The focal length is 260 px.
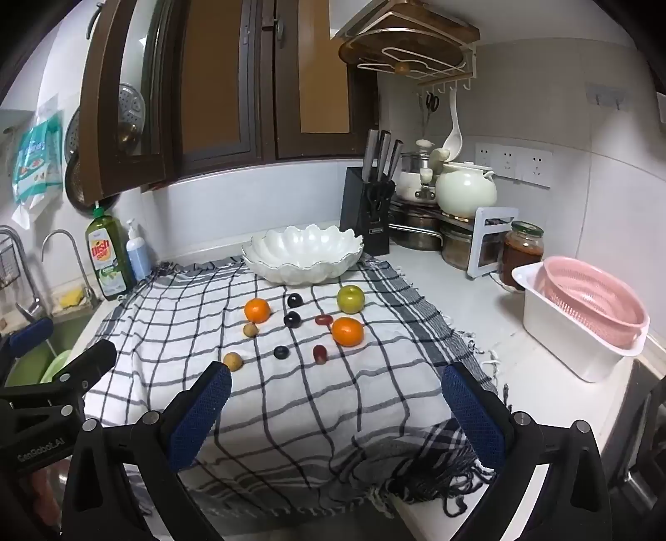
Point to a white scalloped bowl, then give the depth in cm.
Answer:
(303,254), 67.4 cm

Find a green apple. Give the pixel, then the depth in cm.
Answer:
(351, 299), 42.2 cm

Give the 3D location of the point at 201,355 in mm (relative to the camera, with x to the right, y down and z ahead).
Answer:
(-208, 106, 347)

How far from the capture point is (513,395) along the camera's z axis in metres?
0.255

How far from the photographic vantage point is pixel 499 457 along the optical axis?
55mm

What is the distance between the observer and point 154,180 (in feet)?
1.555

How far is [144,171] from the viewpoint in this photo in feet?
1.389

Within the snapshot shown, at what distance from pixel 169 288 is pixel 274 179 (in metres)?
0.410

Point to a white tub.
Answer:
(565,336)

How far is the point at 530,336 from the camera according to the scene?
1.139 feet

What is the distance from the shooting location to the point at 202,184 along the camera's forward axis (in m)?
0.591

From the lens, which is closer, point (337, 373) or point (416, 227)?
point (337, 373)

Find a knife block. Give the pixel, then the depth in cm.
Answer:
(369, 217), 62.9 cm

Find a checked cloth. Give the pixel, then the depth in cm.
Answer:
[291, 416], 26.1 cm

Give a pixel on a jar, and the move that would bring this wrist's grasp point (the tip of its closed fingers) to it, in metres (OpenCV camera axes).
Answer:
(523, 252), offset (0.400, -0.110, 0.314)

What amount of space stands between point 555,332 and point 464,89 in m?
0.601

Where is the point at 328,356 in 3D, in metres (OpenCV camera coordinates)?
(-0.012, 0.098, 0.348)

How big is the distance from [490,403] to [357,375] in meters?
0.247

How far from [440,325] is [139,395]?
475mm

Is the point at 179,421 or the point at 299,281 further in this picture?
the point at 299,281

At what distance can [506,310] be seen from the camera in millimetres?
426

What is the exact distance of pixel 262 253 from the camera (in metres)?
0.631

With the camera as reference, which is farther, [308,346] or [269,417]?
[308,346]
